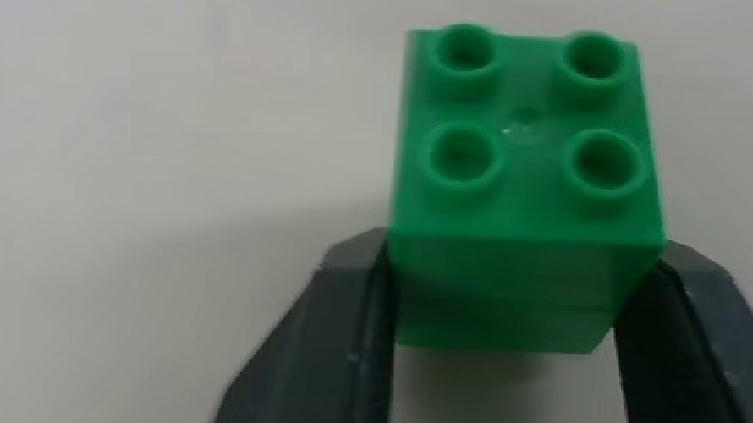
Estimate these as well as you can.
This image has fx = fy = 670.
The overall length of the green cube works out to 43 millimeters.
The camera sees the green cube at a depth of 75 millimeters.
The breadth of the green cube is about 31 millimeters.
